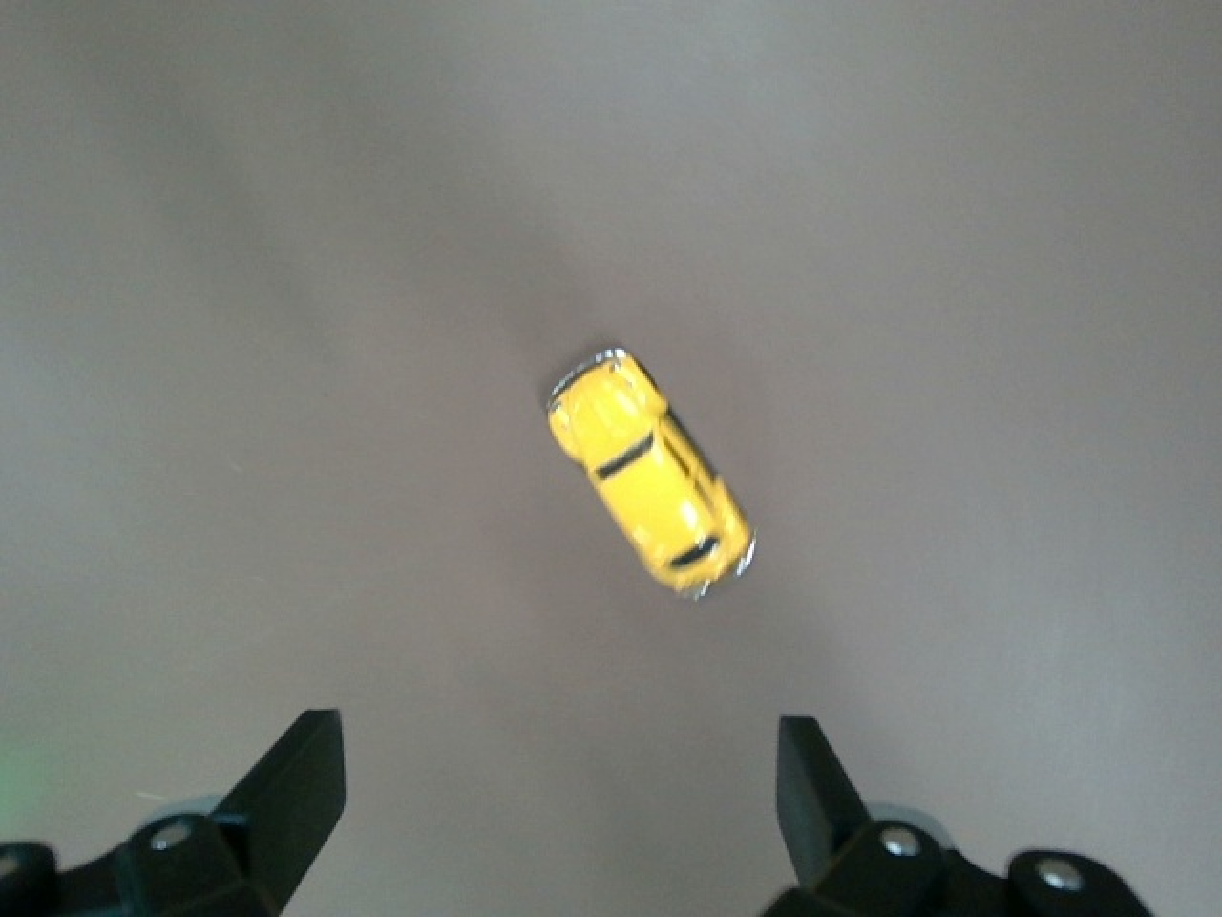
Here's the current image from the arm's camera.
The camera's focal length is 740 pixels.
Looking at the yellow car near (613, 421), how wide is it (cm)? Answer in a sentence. The true width of the yellow car near (613, 421) is 4.4 cm.
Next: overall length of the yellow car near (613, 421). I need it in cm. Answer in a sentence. End to end, the yellow car near (613, 421) spans about 10.9 cm.
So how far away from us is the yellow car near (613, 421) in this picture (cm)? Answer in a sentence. The camera sees the yellow car near (613, 421) at a depth of 30.1 cm.
